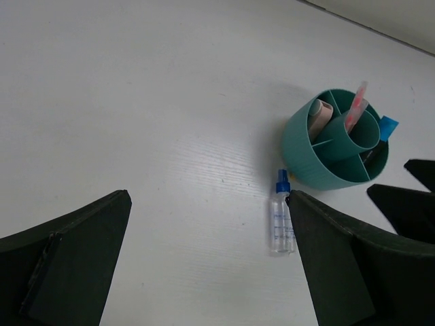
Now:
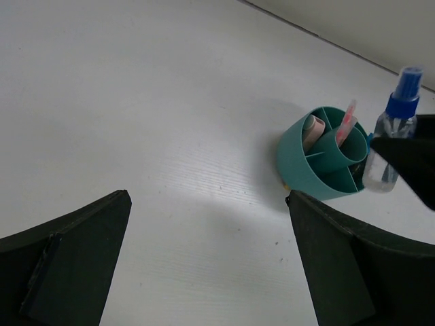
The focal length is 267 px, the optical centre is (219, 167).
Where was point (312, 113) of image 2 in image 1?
[319, 97]
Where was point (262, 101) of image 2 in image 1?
[265, 86]
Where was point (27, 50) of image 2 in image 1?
[11, 44]
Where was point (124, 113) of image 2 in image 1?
[117, 106]
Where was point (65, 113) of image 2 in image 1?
[56, 109]
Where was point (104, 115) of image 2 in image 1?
[96, 110]
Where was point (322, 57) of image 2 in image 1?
[330, 33]
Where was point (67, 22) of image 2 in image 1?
[52, 10]
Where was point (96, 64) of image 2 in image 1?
[85, 56]
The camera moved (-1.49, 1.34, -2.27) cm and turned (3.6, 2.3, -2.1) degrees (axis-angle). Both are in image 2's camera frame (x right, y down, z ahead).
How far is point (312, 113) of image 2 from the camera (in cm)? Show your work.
In image 1: (319, 97)
Lens distortion: small
Without the rotation = (319, 97) rotated by (-3.6, -2.3, 2.1) degrees = (308, 119)
Disparity in y = 119 - 113 = 6 px, too small to triangulate
Depth by eye ≈ 44.1 cm
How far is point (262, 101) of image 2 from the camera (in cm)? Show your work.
In image 1: (265, 86)
Lens distortion: small
Without the rotation = (265, 86) rotated by (-3.6, -2.3, 2.1) degrees = (256, 106)
Disparity in x = 256 - 262 = -6 px, too small to triangulate
Depth by eye ≈ 51.6 cm
